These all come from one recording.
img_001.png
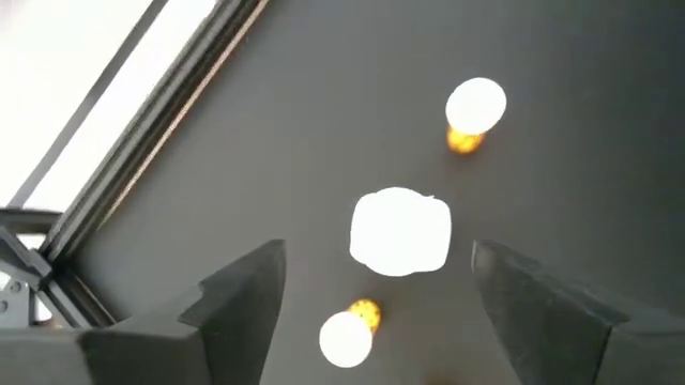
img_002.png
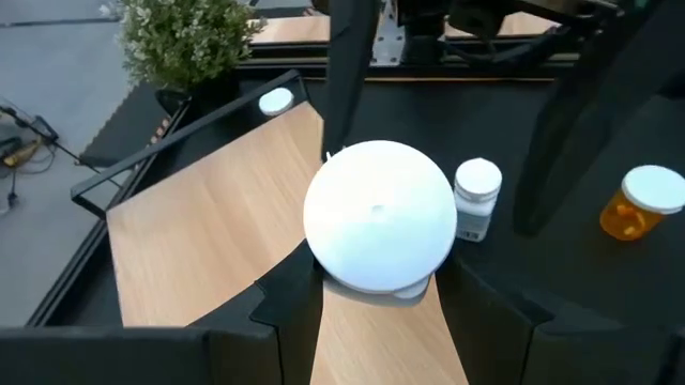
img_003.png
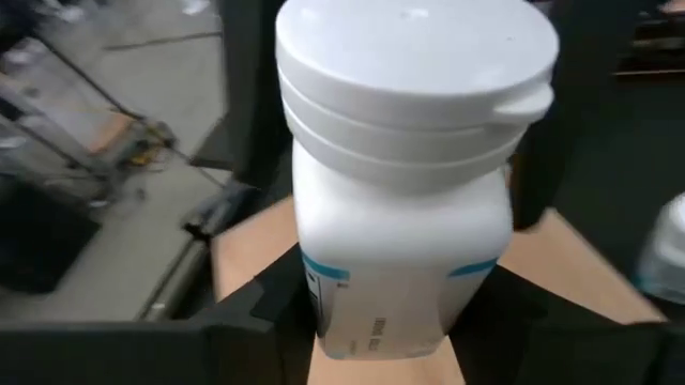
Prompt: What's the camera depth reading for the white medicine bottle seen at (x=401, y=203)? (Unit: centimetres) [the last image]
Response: 5.2

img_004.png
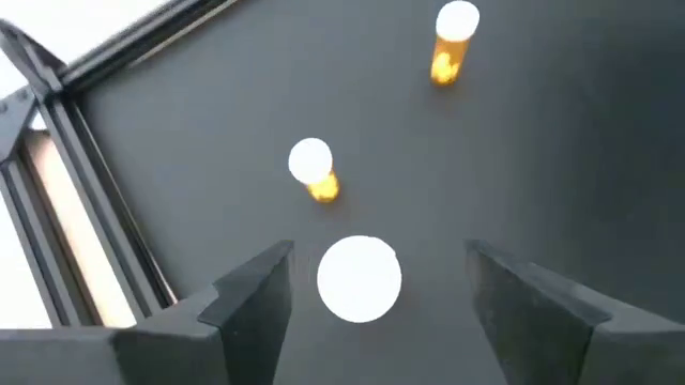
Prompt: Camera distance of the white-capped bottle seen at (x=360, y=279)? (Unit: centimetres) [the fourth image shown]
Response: 19.0

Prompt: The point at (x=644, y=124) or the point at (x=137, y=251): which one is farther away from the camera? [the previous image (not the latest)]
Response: point at (x=137, y=251)

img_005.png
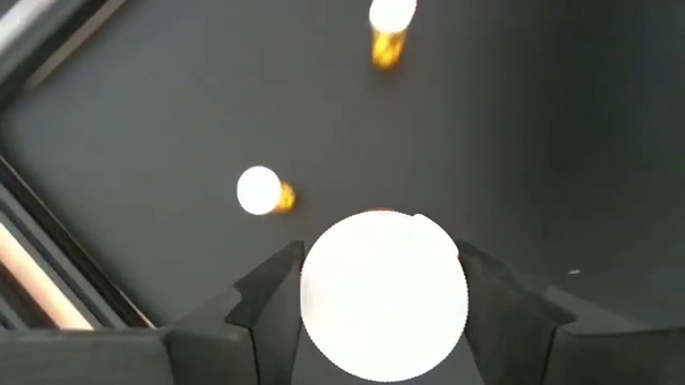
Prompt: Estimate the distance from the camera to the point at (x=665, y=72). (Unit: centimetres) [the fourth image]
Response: 28.1

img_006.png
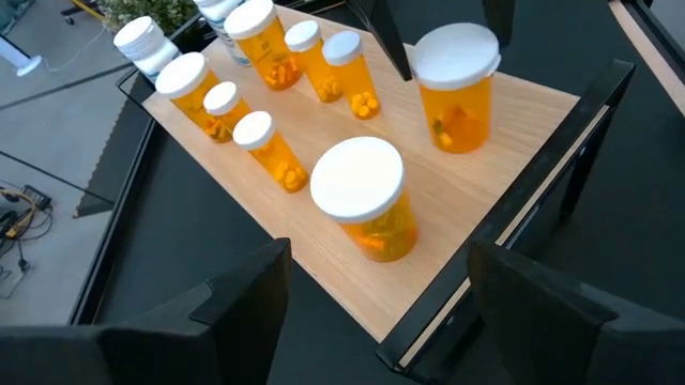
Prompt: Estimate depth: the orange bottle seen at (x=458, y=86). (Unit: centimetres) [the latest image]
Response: 17.8

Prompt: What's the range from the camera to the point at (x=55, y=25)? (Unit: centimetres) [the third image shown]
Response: 300.0

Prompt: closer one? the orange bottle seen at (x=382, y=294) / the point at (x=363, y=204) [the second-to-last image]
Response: orange bottle seen at (x=382, y=294)

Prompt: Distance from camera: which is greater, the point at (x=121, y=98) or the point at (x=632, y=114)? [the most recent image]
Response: point at (x=121, y=98)

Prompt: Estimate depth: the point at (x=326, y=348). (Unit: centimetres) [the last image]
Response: 34.0

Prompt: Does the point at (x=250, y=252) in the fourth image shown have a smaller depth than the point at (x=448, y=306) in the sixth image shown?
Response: No.

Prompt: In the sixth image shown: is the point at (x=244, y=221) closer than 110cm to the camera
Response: Yes.

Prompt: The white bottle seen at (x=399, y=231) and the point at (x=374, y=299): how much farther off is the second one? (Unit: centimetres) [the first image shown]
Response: 8.0

